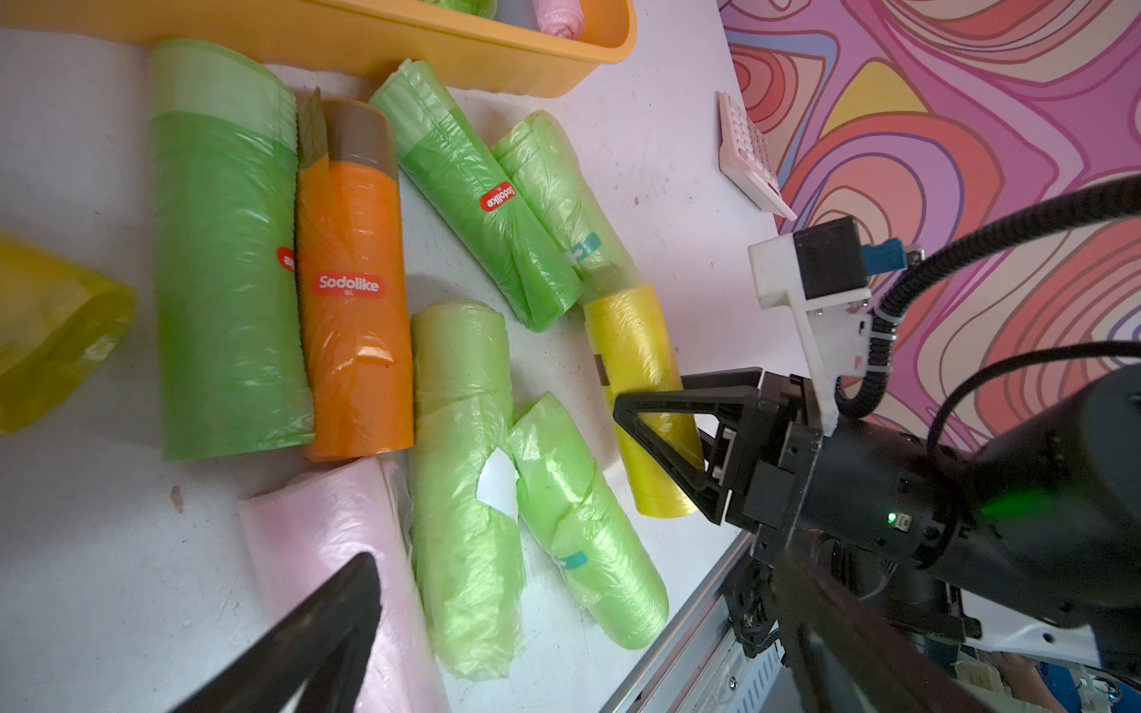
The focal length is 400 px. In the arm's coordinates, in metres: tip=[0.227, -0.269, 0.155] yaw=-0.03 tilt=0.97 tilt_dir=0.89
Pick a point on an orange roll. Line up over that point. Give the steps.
Orange roll: pixel (355, 296)
Where the gripper would land: (404, 521)
Gap right in the image ≈ -0.034 m
Gap up in the image ≈ 0.088 m
Image right, in the arm's axes = (cos(yaw), sin(yaw)) = (cos(-0.03), sin(-0.03)) = (1.000, -0.030)
Image up, in the arm's axes = (-sin(yaw), cos(yaw)) = (0.030, 1.000)
Move = gap right · image right + gap up · image up = -0.034 · (1.000, -0.030) + 0.088 · (0.030, 1.000) = (-0.031, 0.089) m
Goal = tip + move = (0.227, -0.269) + (-0.031, 0.089) = (0.196, -0.180) m
Length of the move = √((-0.031)² + 0.089²) = 0.094 m
Lined up before the move (within 0.02 m)? 0.094 ≥ 0.02, so no
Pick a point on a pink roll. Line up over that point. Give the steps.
Pink roll: pixel (334, 543)
Where the gripper would land: (404, 521)
Gap right in the image ≈ -0.031 m
Gap up in the image ≈ -0.003 m
Image right, in the arm's axes = (cos(yaw), sin(yaw)) = (cos(-0.03), sin(-0.03)) = (1.000, -0.030)
Image up, in the arm's axes = (-sin(yaw), cos(yaw)) = (0.030, 1.000)
Move = gap right · image right + gap up · image up = -0.031 · (1.000, -0.030) + (-0.003) · (0.030, 1.000) = (-0.031, -0.002) m
Goal = tip + move = (0.227, -0.269) + (-0.031, -0.002) = (0.196, -0.271) m
Length of the move = √((-0.031)² + (-0.002)²) = 0.031 m
Lined up before the move (within 0.02 m)? 0.031 ≥ 0.02, so no
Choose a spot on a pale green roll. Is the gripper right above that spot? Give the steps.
Pale green roll: pixel (555, 179)
Where the gripper would land: (404, 521)
Gap right in the image ≈ 0.065 m
Gap up in the image ≈ 0.182 m
Image right, in the arm's axes = (cos(yaw), sin(yaw)) = (cos(-0.03), sin(-0.03)) = (1.000, -0.030)
Image up, in the arm's axes = (-sin(yaw), cos(yaw)) = (0.030, 1.000)
Move = gap right · image right + gap up · image up = 0.065 · (1.000, -0.030) + 0.182 · (0.030, 1.000) = (0.070, 0.180) m
Goal = tip + move = (0.227, -0.269) + (0.070, 0.180) = (0.297, -0.089) m
Length of the move = √(0.070² + 0.180²) = 0.193 m
Lined up (within 0.02 m)? 0.193 ≥ 0.02, so no
